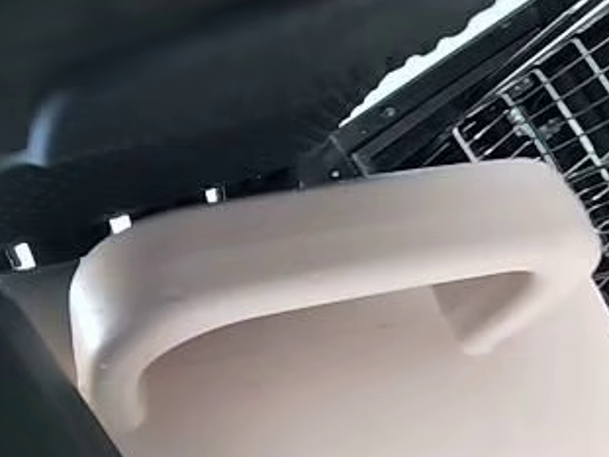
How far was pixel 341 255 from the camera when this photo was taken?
0.070 metres

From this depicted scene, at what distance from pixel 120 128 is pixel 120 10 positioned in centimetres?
1.4

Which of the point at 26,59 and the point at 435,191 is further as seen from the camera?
the point at 435,191

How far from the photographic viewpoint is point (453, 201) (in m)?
0.075

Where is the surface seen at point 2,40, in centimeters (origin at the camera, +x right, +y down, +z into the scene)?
(-2.6, -1.6, 5.2)

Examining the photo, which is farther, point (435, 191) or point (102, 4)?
point (435, 191)

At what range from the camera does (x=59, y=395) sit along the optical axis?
0.064m

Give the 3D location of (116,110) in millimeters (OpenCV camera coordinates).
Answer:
(-20, -12, 63)

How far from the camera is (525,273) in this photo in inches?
3.27

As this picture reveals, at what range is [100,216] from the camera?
80 millimetres

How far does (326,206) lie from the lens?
0.238 ft

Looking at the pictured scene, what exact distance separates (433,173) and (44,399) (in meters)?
0.054

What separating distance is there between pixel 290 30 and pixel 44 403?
0.154ft

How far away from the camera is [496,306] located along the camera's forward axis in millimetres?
93

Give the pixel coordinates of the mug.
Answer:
[416,424]

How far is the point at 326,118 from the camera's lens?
0.253 ft

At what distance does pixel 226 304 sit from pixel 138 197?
0.86 inches
